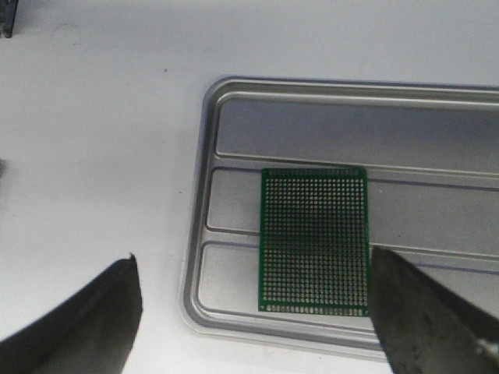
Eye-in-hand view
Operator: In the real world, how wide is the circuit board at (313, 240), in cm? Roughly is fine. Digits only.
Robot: 6
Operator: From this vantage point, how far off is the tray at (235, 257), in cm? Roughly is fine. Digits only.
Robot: 22
